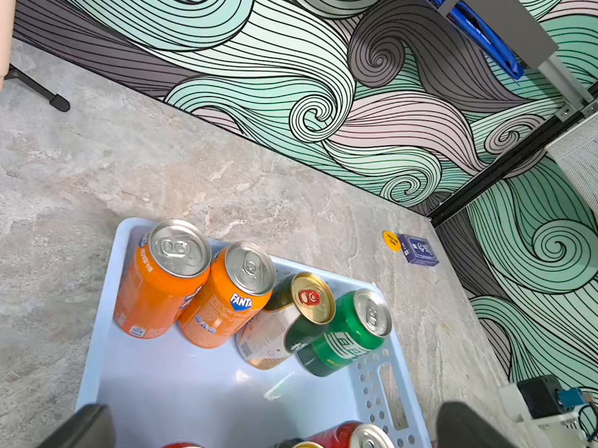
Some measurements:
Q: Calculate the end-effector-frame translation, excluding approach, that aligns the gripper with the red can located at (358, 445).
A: right by 69mm / down by 182mm
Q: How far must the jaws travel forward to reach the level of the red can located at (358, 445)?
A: approximately 107mm
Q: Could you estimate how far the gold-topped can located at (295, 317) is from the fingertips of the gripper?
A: approximately 228mm
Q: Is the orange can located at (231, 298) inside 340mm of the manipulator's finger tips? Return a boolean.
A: true
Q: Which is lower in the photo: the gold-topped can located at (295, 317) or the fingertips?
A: the fingertips
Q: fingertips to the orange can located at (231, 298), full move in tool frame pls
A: left by 37mm / down by 99mm / forward by 177mm
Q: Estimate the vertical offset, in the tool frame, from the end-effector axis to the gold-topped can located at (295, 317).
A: down by 128mm
